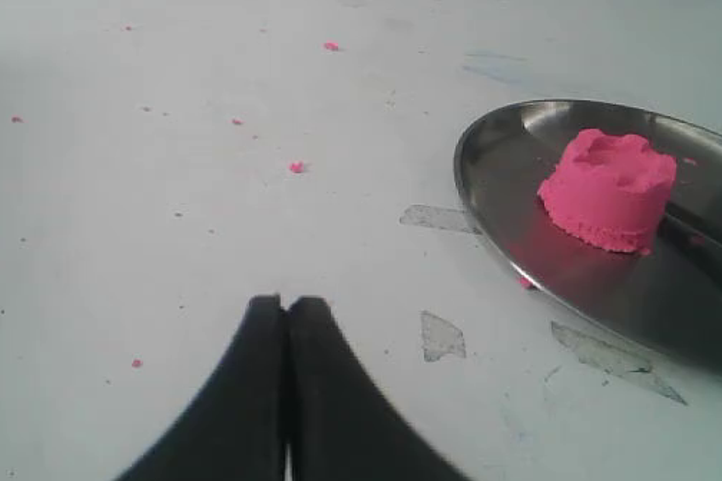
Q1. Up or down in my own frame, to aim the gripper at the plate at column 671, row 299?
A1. down

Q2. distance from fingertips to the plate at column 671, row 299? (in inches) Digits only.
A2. 13.3

